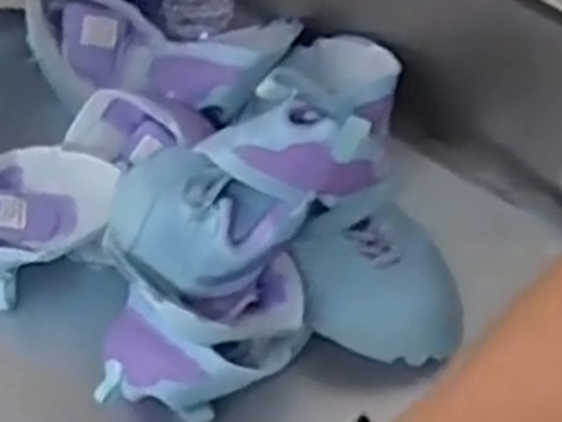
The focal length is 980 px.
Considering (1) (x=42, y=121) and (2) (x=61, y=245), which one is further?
(1) (x=42, y=121)

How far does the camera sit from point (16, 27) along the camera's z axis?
2.763 feet

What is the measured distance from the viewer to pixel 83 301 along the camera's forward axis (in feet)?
2.385

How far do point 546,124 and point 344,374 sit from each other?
0.266 meters

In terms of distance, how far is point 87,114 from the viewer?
0.766 metres

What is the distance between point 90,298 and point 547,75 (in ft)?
1.247

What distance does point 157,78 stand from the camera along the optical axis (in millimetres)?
790

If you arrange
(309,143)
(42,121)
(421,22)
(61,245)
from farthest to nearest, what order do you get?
(42,121) > (421,22) > (61,245) > (309,143)

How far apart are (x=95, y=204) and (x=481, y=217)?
28.4cm

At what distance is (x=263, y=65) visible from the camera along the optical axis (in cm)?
76.8

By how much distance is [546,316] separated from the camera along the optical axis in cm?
36.5

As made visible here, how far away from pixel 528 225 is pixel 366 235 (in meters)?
0.137

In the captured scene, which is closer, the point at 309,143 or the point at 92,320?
the point at 309,143

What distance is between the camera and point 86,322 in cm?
72.9

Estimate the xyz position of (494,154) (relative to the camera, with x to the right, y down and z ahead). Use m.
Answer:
(0.167, -0.045, 0.808)

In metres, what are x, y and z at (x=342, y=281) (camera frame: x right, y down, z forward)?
(0.040, 0.047, 0.671)

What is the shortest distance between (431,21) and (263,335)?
0.950ft

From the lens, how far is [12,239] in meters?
0.679

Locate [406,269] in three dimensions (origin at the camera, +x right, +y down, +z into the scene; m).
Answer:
(0.083, 0.039, 0.687)

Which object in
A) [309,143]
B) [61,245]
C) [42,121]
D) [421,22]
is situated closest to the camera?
[309,143]

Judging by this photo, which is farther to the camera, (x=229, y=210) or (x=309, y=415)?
(x=309, y=415)

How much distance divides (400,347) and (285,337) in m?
0.083

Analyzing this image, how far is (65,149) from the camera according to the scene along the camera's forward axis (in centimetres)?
75.0
